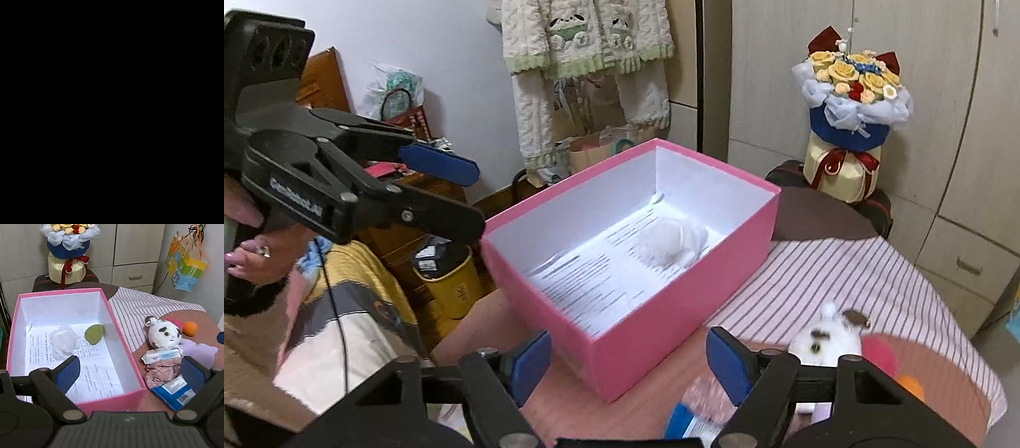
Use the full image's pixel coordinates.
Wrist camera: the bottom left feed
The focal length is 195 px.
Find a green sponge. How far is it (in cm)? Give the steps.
Position in the image: (94, 334)
Edge pixels: (87, 341), (103, 325)
Span in pixels = sqrt((103 - 87)^2 + (341 - 325)^2) = 23 px
Actual span: about 5.4 cm
Distance = focal length * actual span / span in pixels = 195 * 5.4 / 23 = 45.8 cm
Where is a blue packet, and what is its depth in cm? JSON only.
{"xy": [174, 391], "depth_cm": 35.6}
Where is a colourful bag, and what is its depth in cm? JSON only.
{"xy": [186, 267], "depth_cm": 89.8}
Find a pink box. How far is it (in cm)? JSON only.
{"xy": [129, 358], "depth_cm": 31.6}
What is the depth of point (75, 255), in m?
0.805
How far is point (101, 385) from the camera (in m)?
0.369
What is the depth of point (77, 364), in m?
0.136
